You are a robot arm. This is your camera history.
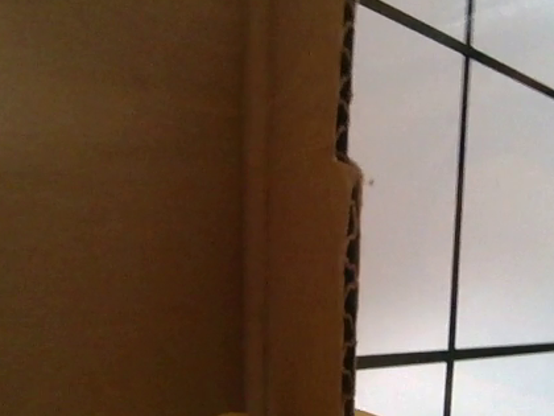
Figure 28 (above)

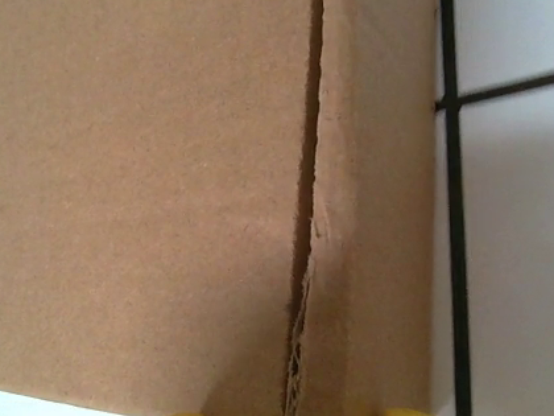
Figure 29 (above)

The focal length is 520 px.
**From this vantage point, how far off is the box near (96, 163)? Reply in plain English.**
Approximately 13.2cm.

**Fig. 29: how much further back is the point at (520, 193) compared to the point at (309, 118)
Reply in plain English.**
The point at (520, 193) is 2.5cm farther back.

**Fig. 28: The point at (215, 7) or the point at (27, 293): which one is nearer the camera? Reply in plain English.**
The point at (27, 293) is nearer.

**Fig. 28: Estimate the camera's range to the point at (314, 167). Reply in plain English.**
Estimated at 6.8cm.

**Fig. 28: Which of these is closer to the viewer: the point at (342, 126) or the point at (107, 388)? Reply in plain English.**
The point at (342, 126) sits closer.

